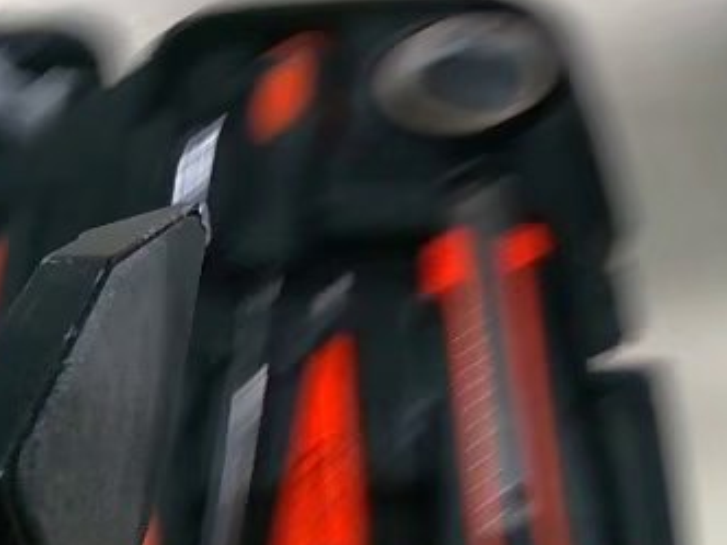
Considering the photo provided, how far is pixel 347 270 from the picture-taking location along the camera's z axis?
0.774 feet

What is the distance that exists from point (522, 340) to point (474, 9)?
121 millimetres

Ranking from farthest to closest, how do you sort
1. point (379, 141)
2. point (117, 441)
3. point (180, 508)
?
1. point (379, 141)
2. point (180, 508)
3. point (117, 441)

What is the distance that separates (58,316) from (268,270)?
0.162 meters

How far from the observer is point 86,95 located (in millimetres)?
282

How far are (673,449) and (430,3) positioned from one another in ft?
0.516

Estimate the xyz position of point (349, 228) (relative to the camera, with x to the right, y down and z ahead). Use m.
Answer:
(-0.004, -0.012, 0.237)

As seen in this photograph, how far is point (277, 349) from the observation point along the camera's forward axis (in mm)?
222

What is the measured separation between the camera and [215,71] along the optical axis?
28.4 centimetres

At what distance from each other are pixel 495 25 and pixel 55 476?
23.6 cm

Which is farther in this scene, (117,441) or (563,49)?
(563,49)

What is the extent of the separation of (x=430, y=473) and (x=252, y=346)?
55 millimetres

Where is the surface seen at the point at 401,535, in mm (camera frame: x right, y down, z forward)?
(9, 57, 196)

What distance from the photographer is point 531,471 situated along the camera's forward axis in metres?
0.195

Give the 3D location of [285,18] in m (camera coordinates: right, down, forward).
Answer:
(-0.026, -0.084, 0.282)

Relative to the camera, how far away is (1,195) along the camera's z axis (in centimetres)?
25.9

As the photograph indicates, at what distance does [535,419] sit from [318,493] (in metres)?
0.052

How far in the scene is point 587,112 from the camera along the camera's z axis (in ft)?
0.819

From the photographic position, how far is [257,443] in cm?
20.8

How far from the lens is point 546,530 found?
0.188m

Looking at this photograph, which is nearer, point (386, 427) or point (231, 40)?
point (386, 427)

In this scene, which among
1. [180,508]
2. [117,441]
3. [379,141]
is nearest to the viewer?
[117,441]
